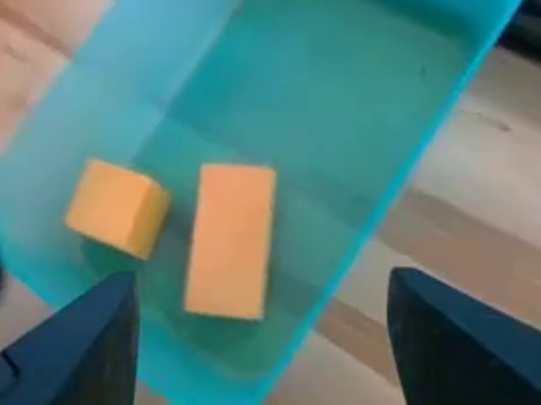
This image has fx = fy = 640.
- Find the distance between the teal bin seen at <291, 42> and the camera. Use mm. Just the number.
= 293
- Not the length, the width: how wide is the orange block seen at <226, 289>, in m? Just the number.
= 0.032
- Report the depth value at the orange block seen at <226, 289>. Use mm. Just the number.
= 256
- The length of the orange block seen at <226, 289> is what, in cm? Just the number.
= 6.2
